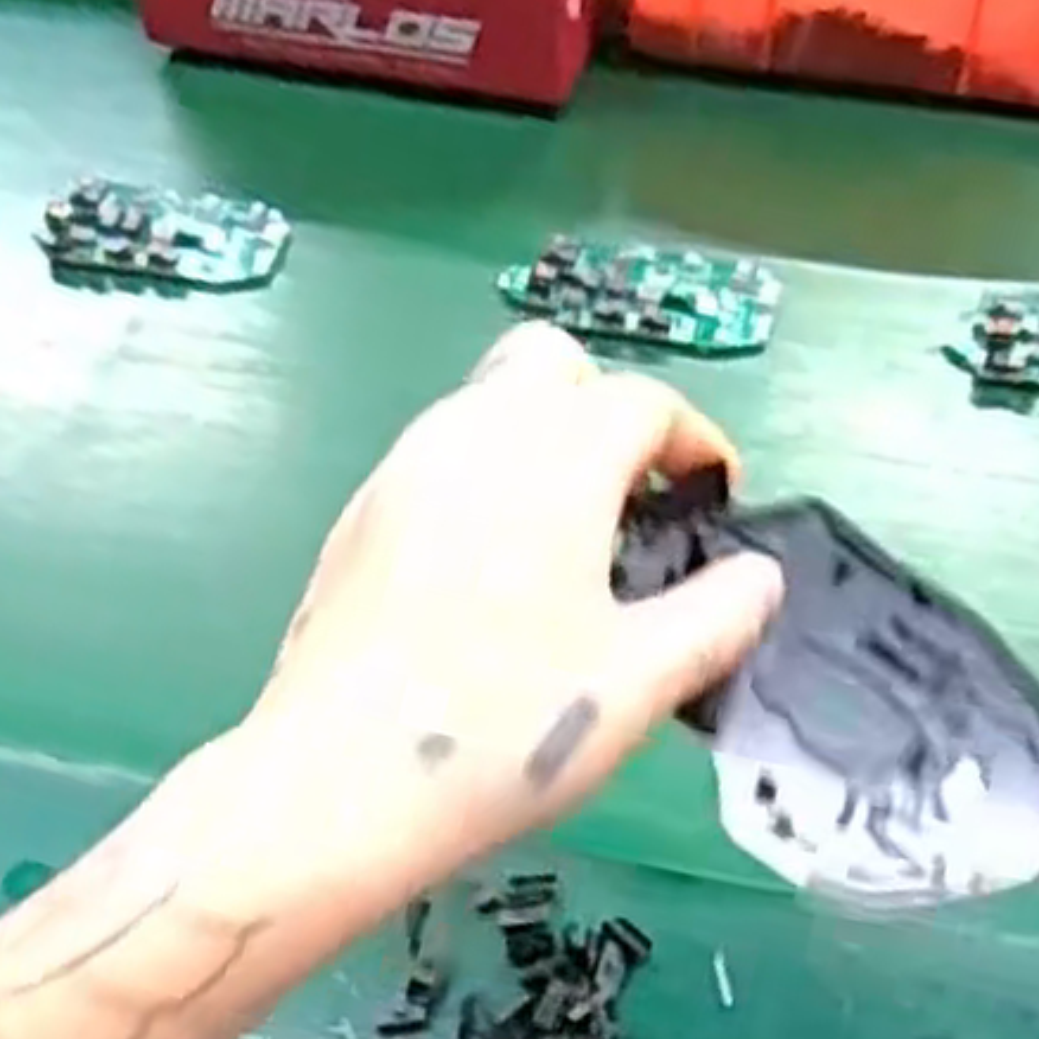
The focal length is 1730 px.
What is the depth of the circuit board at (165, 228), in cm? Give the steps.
Edge pixels: (41, 224), (287, 252)
Actual size ≈ 9.5 cm
Size in the image = sqrt((287 - 41)^2 + (252 - 224)^2) = 248 px
Depth = focal length * actual size / size in the image = 1730 * 9.5 / 248 = 66.3 cm
